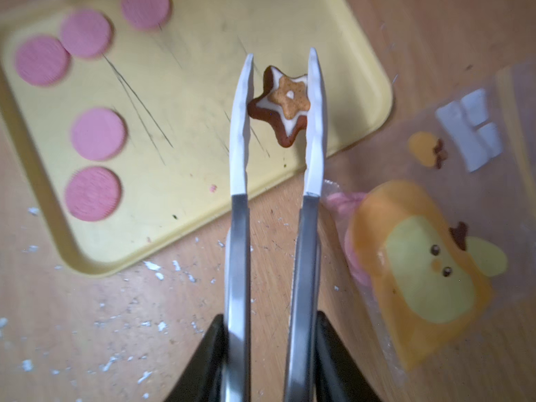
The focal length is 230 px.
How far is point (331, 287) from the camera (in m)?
0.201
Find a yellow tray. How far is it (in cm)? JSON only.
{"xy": [178, 94], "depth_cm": 21.0}
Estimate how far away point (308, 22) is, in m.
0.227
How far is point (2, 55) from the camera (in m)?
0.202
